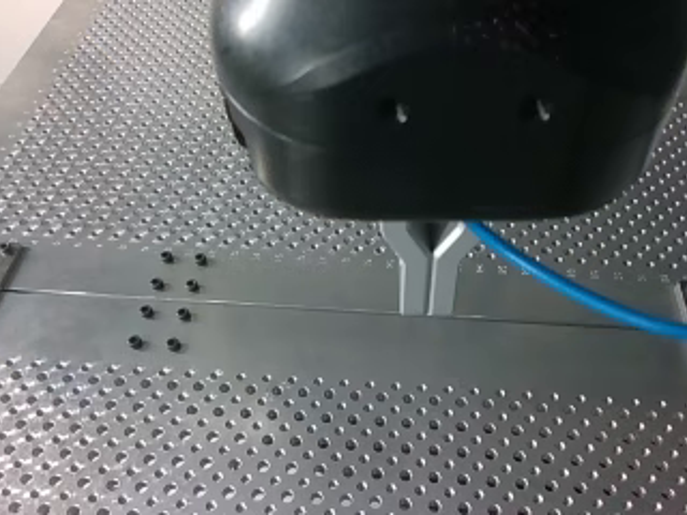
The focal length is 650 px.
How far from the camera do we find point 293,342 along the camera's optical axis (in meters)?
0.529

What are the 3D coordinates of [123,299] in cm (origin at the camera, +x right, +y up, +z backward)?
(-18.6, -3.6, -56.3)

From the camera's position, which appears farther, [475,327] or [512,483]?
[475,327]

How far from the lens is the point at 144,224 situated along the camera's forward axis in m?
0.622

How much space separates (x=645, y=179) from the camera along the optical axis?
64.7cm

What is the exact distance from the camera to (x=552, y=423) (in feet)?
1.557

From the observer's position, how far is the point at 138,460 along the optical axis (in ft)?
1.531

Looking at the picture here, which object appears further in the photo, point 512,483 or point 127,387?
point 127,387

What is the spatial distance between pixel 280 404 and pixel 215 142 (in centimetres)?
32.4

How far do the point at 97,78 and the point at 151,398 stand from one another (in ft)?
1.450

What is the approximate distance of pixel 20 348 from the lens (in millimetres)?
533

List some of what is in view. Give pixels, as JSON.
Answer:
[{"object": "cable", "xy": [610, 312]}]

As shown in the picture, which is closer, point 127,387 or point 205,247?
point 127,387

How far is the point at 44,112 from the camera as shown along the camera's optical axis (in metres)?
0.738

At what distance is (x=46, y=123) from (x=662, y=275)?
642mm

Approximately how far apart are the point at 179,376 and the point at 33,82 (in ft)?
1.497

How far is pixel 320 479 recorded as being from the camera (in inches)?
17.78

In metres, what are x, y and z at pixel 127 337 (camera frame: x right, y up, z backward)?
(-0.174, -0.065, -0.536)
